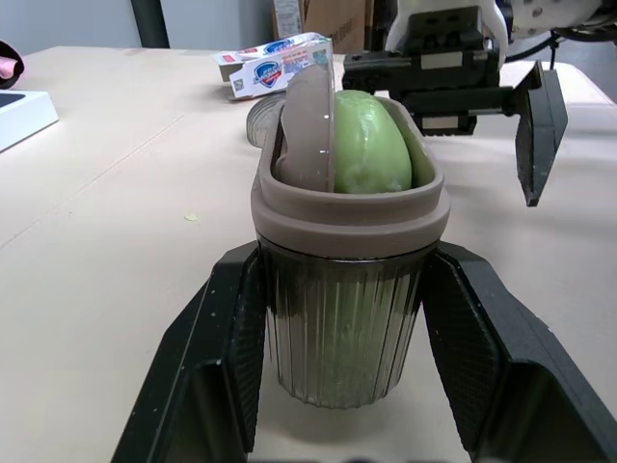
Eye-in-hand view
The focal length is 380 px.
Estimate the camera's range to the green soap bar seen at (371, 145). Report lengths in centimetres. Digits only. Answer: 7.6
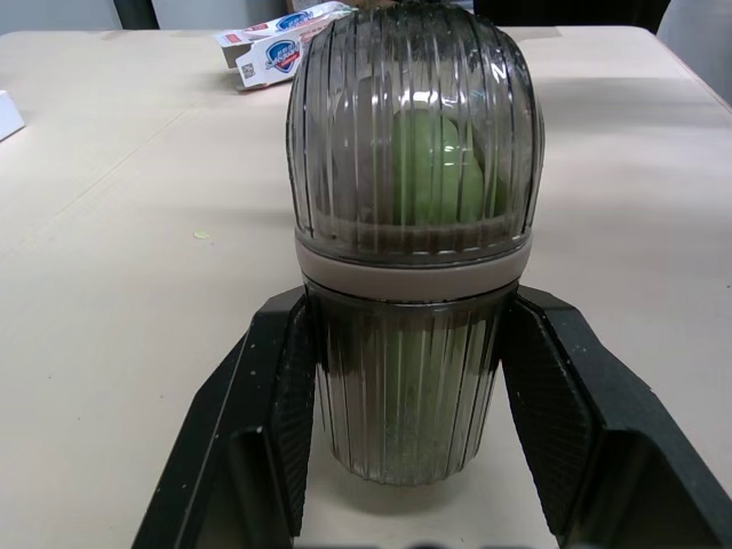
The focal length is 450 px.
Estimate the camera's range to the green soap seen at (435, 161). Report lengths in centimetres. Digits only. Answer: 7.0
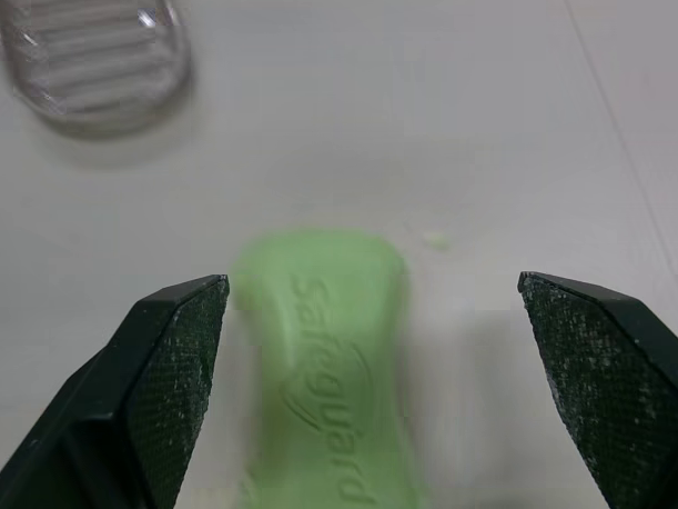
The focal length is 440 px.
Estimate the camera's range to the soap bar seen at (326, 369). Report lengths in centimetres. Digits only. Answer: 11.0
